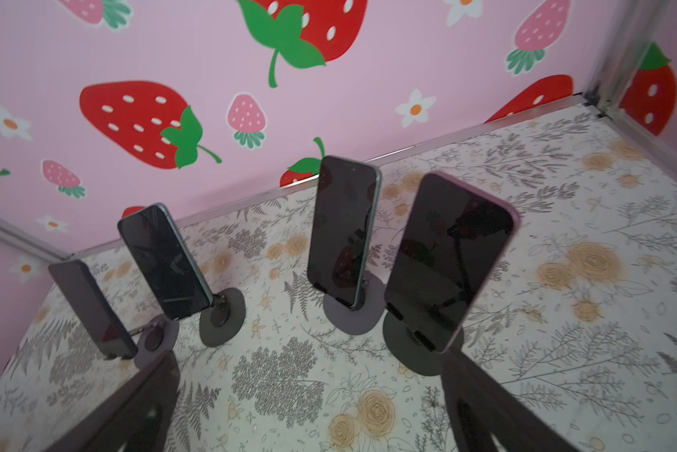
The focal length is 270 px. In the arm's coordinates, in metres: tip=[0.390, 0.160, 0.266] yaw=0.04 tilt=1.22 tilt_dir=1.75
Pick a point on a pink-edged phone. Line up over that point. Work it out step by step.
Pink-edged phone: at (447, 261)
Where the gripper would land: (396, 430)
Error right in the picture ≈ 0.076 m
Error up in the picture ≈ 0.087 m
Picture right, in the arm's axes = (cos(yaw), sin(yaw)) = (cos(0.04), sin(0.04)) = (0.999, 0.040)
Picture up, in the arm's axes = (-sin(yaw), cos(yaw)) = (-0.040, 0.999)
Move = error right * picture right + error up * picture up = 0.076 * (0.999, 0.040) + 0.087 * (-0.040, 0.999) = (0.072, 0.090) m
New position = tip + move = (0.390, 0.160) + (0.072, 0.090) = (0.462, 0.250) m
Distance to move = sqrt(0.072^2 + 0.090^2) = 0.115 m
Already lined up (within 0.02 m)? 0.115 >= 0.02, so no
